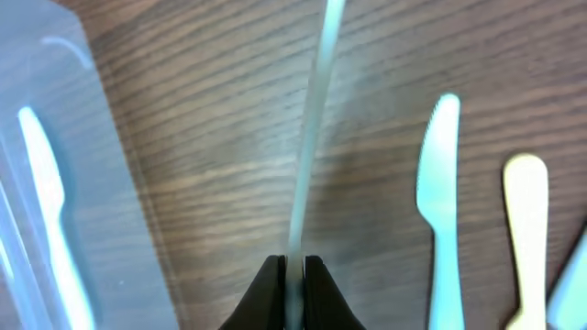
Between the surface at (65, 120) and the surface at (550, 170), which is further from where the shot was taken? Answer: Comparing the surface at (65, 120) and the surface at (550, 170), the more distant object is the surface at (65, 120).
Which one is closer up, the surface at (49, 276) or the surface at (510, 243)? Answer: Looking at the surface at (49, 276) and the surface at (510, 243), the camera sits closer to the surface at (510, 243).
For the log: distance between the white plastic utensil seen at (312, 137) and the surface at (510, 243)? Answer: Going straight from the white plastic utensil seen at (312, 137) to the surface at (510, 243) covers 138 mm.
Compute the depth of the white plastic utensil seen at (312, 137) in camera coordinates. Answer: The white plastic utensil seen at (312, 137) sits 190 mm from the camera.
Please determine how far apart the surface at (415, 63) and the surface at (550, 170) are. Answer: The segment joining the surface at (415, 63) and the surface at (550, 170) has a length of 101 mm.
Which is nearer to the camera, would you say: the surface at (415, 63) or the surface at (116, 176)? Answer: Looking at the surface at (415, 63) and the surface at (116, 176), the camera sits closer to the surface at (415, 63).
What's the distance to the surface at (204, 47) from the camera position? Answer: The camera is separated from the surface at (204, 47) by 193 mm.
